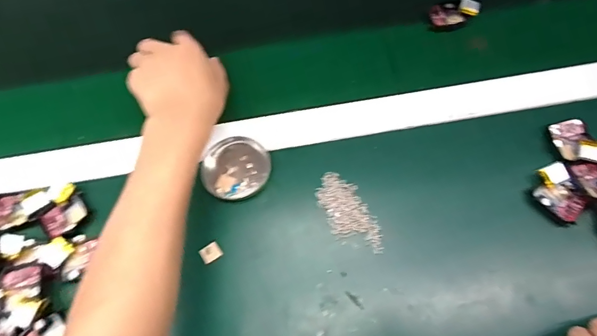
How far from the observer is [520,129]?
0.41 metres

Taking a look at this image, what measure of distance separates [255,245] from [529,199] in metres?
0.27

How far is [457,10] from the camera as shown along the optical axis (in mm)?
487

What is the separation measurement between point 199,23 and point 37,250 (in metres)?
0.43

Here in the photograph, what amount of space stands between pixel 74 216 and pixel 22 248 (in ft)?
0.16

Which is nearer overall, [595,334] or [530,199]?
[595,334]

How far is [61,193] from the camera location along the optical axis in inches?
17.29

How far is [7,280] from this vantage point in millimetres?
403

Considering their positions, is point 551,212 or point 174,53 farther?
point 174,53

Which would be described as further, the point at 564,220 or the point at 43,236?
the point at 43,236

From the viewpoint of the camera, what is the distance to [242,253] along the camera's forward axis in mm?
434

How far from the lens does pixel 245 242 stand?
1.422ft

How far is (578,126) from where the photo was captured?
405 mm

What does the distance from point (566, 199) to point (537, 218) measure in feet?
0.11

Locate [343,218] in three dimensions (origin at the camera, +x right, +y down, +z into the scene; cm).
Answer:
(4.3, 4.8, 40.4)

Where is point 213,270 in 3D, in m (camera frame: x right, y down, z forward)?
(-0.083, 0.102, 0.435)

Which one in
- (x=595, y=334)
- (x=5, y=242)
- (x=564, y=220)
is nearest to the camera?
(x=595, y=334)

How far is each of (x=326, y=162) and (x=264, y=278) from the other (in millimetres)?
130

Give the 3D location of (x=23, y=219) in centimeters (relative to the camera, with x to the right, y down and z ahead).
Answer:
(-26.3, 4.9, 43.6)

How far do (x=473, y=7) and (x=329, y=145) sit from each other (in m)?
0.25

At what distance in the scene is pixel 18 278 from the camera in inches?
15.87

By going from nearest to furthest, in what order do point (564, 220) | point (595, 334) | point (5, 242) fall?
point (595, 334) → point (564, 220) → point (5, 242)

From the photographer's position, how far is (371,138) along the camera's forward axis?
43.6 centimetres
